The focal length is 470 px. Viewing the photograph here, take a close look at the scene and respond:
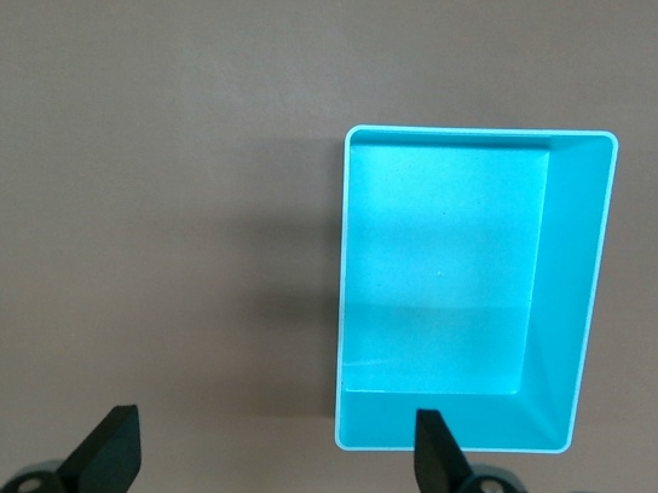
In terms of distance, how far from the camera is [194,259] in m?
0.524

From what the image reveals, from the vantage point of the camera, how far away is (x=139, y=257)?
1.711ft

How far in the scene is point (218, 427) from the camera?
568 mm

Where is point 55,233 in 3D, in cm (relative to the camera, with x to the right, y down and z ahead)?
(-30.8, -1.4, 51.2)

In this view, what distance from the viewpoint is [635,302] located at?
550mm

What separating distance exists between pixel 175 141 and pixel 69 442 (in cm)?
39.9

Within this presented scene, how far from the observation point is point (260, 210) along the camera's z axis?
515mm

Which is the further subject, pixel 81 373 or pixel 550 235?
pixel 81 373

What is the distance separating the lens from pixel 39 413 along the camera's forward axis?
21.95 inches

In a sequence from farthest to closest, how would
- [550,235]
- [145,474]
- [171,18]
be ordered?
[145,474] → [550,235] → [171,18]

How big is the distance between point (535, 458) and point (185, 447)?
1.437ft

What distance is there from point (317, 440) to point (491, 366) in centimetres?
23.0

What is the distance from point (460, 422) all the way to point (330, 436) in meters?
0.159

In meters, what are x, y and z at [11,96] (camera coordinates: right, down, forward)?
(-0.336, -0.160, 0.481)

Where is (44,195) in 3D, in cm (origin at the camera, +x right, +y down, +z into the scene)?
(-31.5, -5.7, 50.4)

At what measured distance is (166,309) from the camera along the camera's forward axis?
0.535 meters

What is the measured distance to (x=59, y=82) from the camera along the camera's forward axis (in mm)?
480

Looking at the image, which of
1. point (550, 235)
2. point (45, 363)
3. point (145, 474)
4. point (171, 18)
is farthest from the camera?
point (145, 474)

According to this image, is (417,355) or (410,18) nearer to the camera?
(410,18)

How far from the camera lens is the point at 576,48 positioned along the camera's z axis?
1.610ft

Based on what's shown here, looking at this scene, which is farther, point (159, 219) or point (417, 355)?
point (417, 355)

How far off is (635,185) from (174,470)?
63.9 cm

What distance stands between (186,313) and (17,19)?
1.161ft
